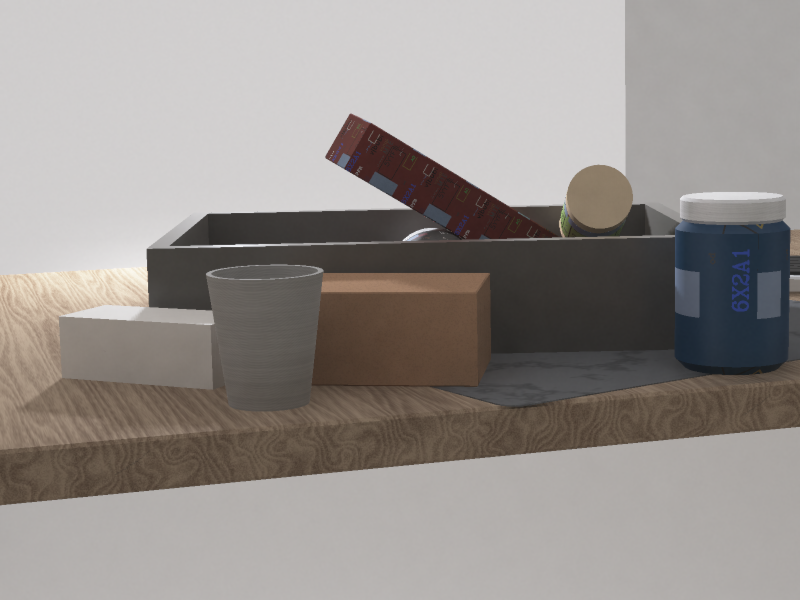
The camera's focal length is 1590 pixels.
(1) Depth of the cup at pixel x=266, y=333 from the viewer (centimeters)?
Solution: 88.5
(2) Depth of the block at pixel x=141, y=346 from the viewer (centimeters)?
Solution: 97.9
(3) Depth of the jar at pixel x=732, y=283 from the viewer (centimeters)?
Solution: 95.4
(4) Depth of the bottle at pixel x=596, y=203 from the viewer (centimeters)?
Solution: 115.1
(5) Depth of the spot at pixel x=700, y=515 from the viewer (centimeters)?
Solution: 347.7
